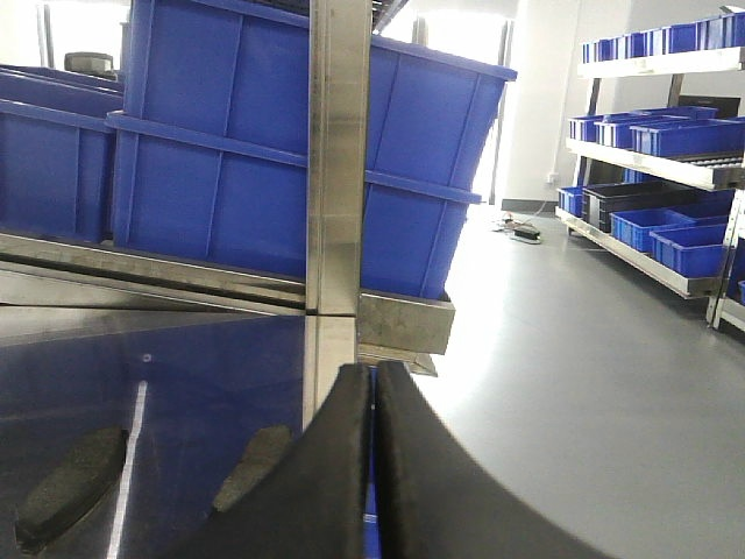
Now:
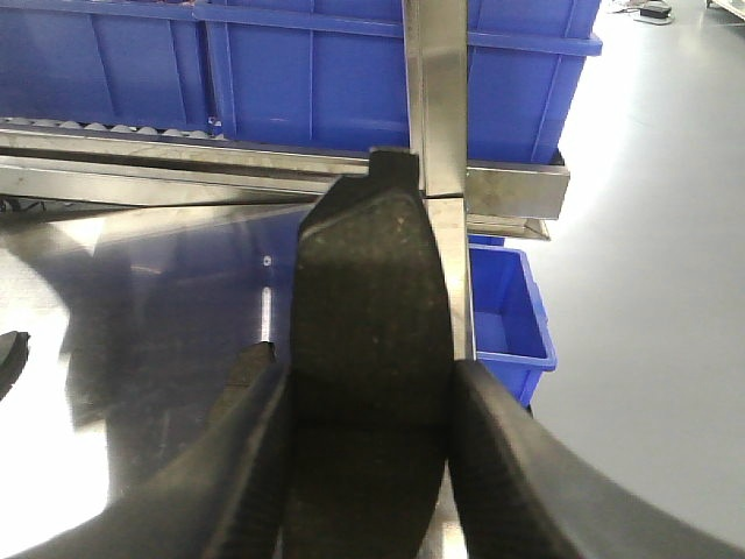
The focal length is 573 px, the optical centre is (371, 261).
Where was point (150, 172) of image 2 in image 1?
[24, 269]
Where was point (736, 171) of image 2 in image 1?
[604, 368]
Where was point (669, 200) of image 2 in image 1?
[548, 390]
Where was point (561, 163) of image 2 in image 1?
[448, 300]
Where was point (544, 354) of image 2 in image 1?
hidden
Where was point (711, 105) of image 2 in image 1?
[578, 311]
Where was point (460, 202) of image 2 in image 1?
[352, 320]
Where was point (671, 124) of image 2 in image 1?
[545, 323]
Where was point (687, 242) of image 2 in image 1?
[567, 430]
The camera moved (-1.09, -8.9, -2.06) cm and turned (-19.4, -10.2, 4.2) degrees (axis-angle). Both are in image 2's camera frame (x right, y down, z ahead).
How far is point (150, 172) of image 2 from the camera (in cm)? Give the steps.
Match in image 1: (24, 269)
Lens distortion: small
Corrected for the turn = (24, 269) rotated by (19.4, 10.2, -4.2) degrees = (134, 97)
Parallax in y = 97 - 172 = -75 px
Pixels from centre = 97 - 261 = -164 px
Depth = (focal length * move down - pixels from centre * move ahead) / parallax = (573 * (-8.9) - (-164) * (-2.06)) / (-75) = (-5099.7 - 337.84) / (-75) = -5437.54 / (-75) = 72.5 cm
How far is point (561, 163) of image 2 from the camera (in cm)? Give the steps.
Match in image 1: (448, 300)
Lens distortion: small
Corrected for the turn = (448, 300) rotated by (19.4, 10.2, -4.2) degrees = (557, 89)
Parallax in y = 89 - 163 = -74 px
Pixels from centre = 89 - 261 = -172 px
Depth = (focal length * move down - pixels from centre * move ahead) / parallax = (573 * (-8.9) - (-172) * (-2.06)) / (-74) = (-5099.7 - 354.32) / (-74) = -5454.02 / (-74) = 73.7 cm
